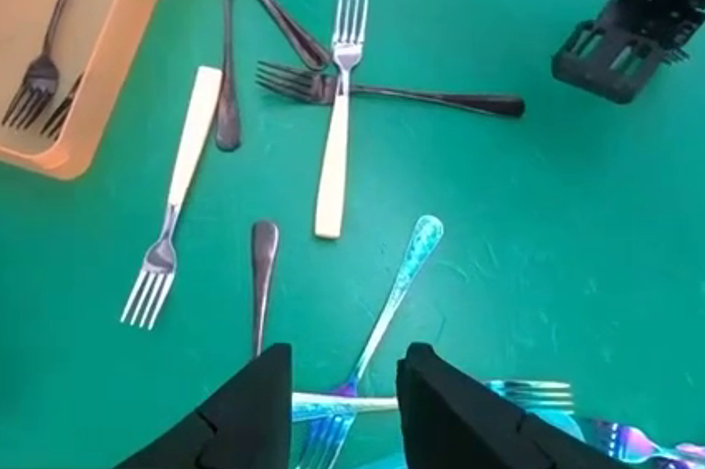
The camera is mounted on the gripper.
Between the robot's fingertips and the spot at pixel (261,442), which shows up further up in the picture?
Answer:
the robot's fingertips
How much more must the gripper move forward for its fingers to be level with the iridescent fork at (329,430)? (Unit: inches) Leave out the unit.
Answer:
8.5
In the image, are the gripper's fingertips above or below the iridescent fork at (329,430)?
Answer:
above
